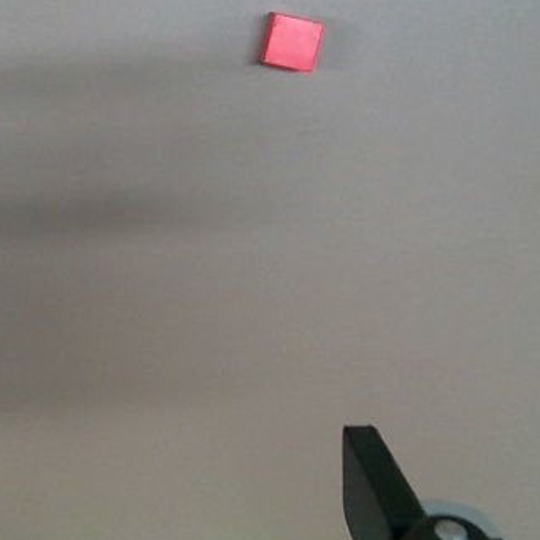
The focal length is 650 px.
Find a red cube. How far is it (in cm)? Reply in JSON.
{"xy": [290, 44], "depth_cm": 45.5}
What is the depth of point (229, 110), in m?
0.502
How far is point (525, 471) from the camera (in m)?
0.599
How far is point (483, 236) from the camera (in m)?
0.531
